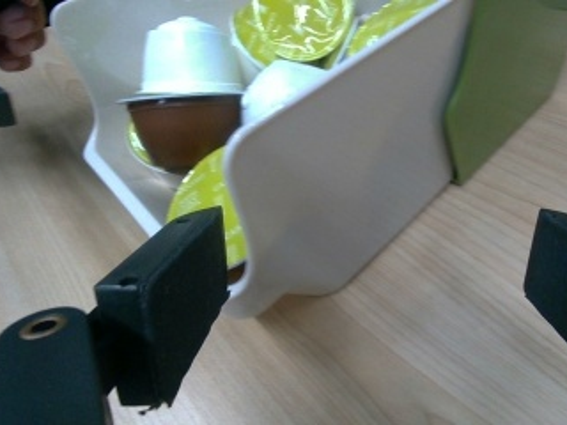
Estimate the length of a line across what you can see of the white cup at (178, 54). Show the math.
Actual size ≈ 4.0 cm
Opposite edges: (144, 54), (234, 54)
Size in pixels = 234 - 144 = 90 px
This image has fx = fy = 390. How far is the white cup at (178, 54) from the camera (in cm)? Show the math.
Depth = focal length × actual size / size in pixels = 390 × 4.0 / 90 = 17.3 cm
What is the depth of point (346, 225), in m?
0.157
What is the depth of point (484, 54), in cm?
15.7
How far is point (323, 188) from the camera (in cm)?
13.0
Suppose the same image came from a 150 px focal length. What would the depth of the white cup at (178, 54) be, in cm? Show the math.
Depth = focal length × actual size / size in pixels = 150 × 4.0 / 90 = 6.7 cm
